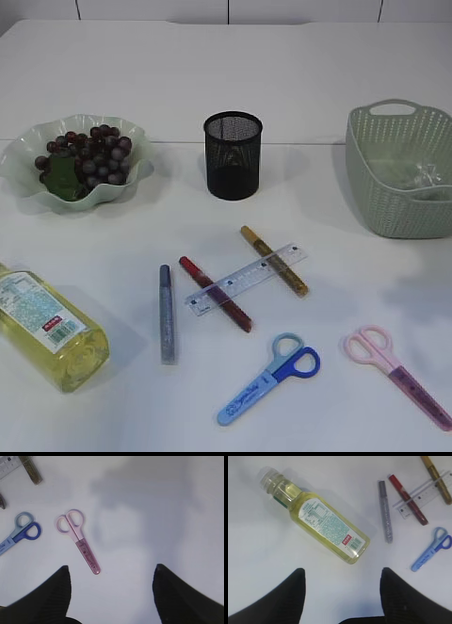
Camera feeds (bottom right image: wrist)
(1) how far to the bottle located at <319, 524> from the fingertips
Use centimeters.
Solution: The gap from the gripper tips to the bottle located at <319, 524> is around 16.5 cm.
